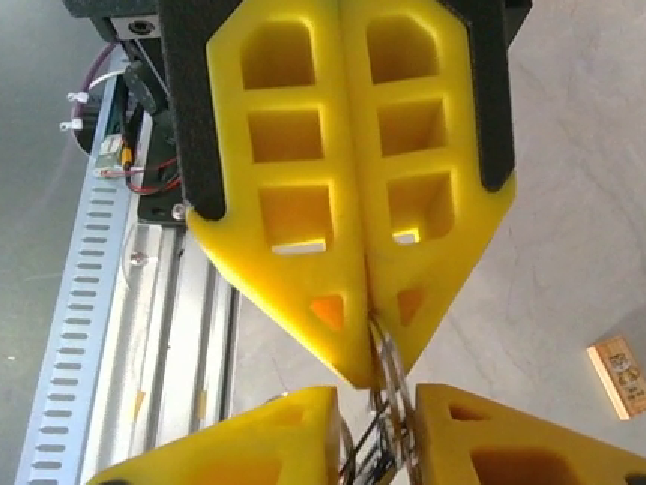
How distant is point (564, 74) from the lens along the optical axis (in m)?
0.576

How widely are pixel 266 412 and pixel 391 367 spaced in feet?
0.063

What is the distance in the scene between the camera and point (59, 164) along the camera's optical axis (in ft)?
1.657

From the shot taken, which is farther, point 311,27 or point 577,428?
point 577,428

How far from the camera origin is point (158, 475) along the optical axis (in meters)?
0.070

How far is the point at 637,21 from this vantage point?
0.608m

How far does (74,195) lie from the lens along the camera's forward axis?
497 millimetres

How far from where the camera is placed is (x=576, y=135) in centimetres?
55.2

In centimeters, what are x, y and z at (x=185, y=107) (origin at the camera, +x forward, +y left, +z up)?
(8.5, 2.0, 1.9)

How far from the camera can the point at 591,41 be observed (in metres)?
0.594

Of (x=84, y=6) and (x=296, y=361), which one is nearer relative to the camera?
(x=84, y=6)

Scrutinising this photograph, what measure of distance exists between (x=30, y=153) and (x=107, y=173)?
0.226ft

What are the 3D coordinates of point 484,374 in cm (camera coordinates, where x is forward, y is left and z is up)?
(46.9, -12.9, -10.5)

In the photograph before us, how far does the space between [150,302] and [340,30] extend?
0.417 meters

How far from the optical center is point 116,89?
0.535m

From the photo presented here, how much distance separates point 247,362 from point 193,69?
1.299 feet

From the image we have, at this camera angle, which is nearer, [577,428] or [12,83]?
[577,428]

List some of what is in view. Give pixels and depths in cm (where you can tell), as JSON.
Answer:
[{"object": "small wooden block", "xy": [618, 380], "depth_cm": 46.0}, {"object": "keyring", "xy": [397, 434]}]
